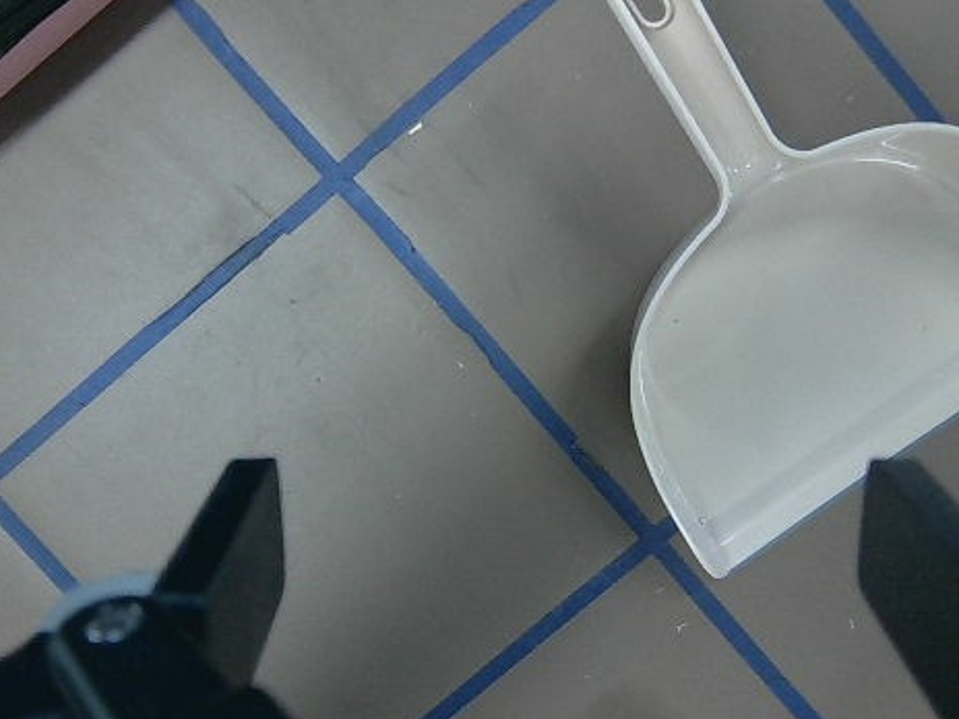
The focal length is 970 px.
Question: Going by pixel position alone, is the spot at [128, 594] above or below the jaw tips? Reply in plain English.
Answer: In the shot, the spot at [128, 594] is below the jaw tips.

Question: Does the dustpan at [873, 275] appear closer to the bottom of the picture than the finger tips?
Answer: No.

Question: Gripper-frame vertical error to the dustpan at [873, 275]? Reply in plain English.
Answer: The gripper's vertical error to the dustpan at [873, 275], expressed in its own frame, is 3.3 centimetres down.

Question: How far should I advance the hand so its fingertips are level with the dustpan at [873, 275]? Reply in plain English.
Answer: Only counting the approach direction, the dustpan at [873, 275] is forward of the fingertip plane by 31.3 centimetres.

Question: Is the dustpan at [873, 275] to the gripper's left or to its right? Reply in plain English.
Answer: Relative to the gripper, the dustpan at [873, 275] is on the right.

